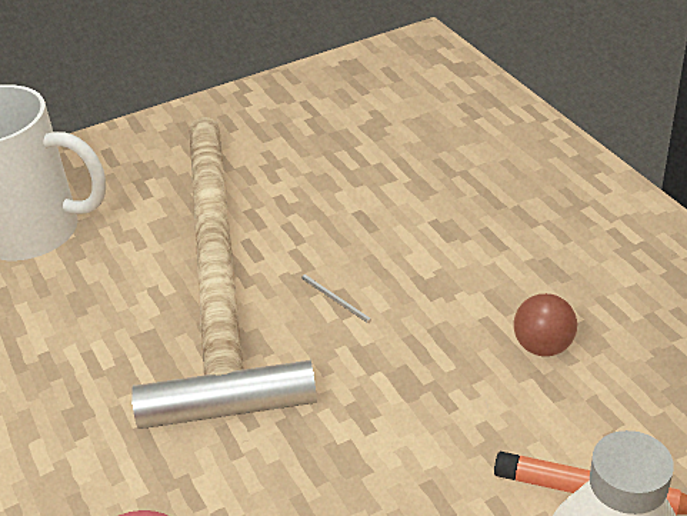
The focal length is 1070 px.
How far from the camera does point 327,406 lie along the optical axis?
662mm

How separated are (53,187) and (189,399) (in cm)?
22.3

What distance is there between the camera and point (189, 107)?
36.83 inches

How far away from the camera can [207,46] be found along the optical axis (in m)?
2.349

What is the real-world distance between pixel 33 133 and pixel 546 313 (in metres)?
0.369

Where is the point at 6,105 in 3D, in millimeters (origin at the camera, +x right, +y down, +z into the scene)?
(-247, -112, 790)

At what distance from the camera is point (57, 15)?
2.506 metres

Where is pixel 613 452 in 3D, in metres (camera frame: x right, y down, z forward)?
(0.103, 0.074, 0.409)

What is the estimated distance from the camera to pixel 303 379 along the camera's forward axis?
647 millimetres

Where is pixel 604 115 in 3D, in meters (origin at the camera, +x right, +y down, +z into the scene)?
(0.499, -0.273, 2.052)

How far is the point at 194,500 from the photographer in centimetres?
61.3

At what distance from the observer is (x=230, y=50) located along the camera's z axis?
2.329 m

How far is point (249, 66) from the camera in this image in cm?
227.3

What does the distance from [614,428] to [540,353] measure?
65mm

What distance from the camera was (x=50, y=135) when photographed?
75.2cm

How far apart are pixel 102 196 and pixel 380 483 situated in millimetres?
310
